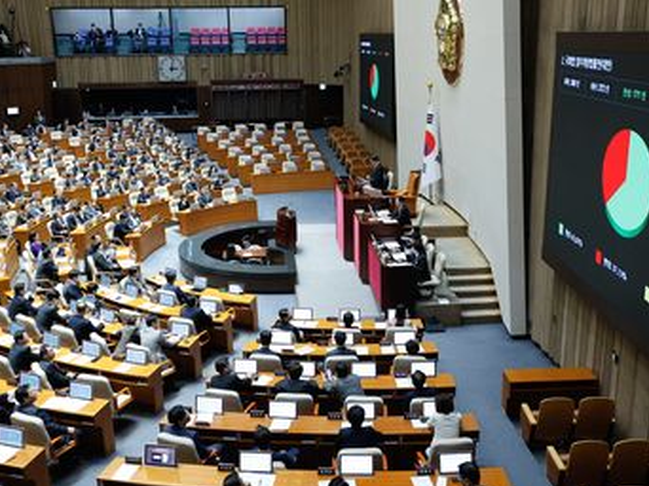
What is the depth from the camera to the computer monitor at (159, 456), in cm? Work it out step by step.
Opposite edges: (143, 454), (176, 456)
Physical size across the view ≈ 32.9 cm
Size in the image = √((176 - 143)² + (456 - 454)²) = 33 px
Focal length ≈ 760 px
Distance = focal length · physical size / size in the image = 760 · 32.9 / 33 = 757.7 cm
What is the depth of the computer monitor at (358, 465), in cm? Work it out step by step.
Opposite edges: (338, 466), (373, 465)
Physical size across the view ≈ 34.4 cm
Size in the image = √((373 - 338)² + (466 - 465)²) = 35 px
Distance = focal length · physical size / size in the image = 760 · 34.4 / 35 = 747.0 cm
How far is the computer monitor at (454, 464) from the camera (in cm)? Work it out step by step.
Opposite edges: (438, 460), (473, 459)
Physical size across the view ≈ 33.5 cm
Size in the image = √((473 - 438)² + (460 - 459)²) = 35 px
Distance = focal length · physical size / size in the image = 760 · 33.5 / 35 = 727.4 cm
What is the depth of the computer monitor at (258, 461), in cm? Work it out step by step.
Opposite edges: (238, 462), (273, 462)
Physical size across the view ≈ 34.1 cm
Size in the image = 273 - 238 = 35 px
Distance = focal length · physical size / size in the image = 760 · 34.1 / 35 = 740.5 cm
